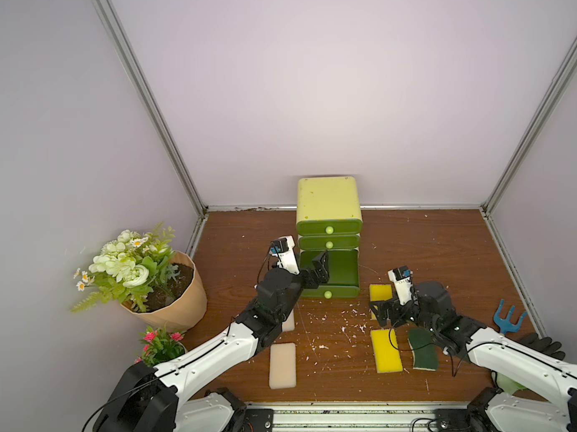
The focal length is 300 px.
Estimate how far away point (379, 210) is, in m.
1.264
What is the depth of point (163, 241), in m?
0.737
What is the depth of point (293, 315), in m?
0.932
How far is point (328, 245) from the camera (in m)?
0.969
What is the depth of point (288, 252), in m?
0.700
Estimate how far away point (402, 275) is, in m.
0.742
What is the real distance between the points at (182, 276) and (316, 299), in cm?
41.2
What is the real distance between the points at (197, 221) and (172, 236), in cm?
54.6
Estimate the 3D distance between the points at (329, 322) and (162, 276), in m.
0.484
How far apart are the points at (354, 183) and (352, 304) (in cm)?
39.1
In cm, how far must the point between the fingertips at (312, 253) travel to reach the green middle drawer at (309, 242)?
16.9
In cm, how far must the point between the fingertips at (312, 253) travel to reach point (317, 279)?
9.8
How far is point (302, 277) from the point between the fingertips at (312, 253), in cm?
10.4
